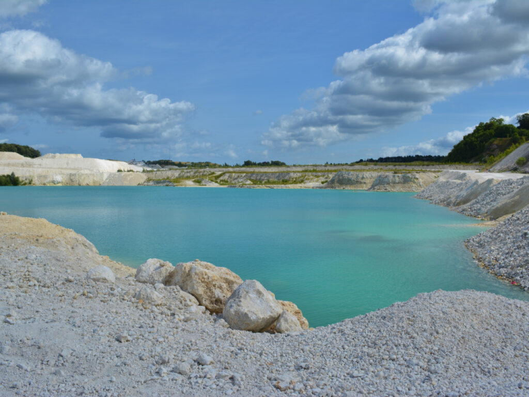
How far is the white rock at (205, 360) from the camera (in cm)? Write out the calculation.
Edges: (196, 360), (213, 360)
Physical span ≈ 23.5 cm
Span in the image = 213 - 196 = 17 px
Focal length ≈ 360 px
Depth = focal length · physical span / span in the image = 360 · 23.5 / 17 = 497.6 cm
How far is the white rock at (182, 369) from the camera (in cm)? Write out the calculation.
Edges: (172, 369), (190, 369)
Physical span ≈ 24.0 cm
Span in the image = 190 - 172 = 18 px
Depth = focal length · physical span / span in the image = 360 · 24.0 / 18 = 480.0 cm
